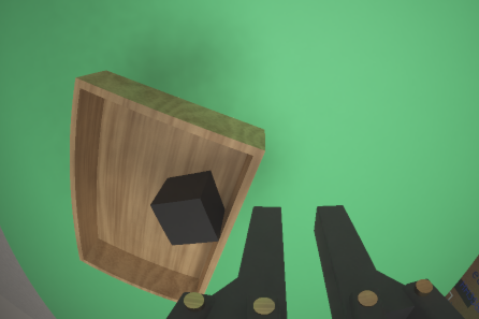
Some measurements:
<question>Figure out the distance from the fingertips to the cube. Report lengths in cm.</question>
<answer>The gap is 11cm.</answer>
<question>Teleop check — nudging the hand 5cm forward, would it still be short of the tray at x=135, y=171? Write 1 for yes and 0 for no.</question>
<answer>1</answer>
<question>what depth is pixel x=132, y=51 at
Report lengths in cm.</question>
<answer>It's roughly 17cm from the lens.</answer>
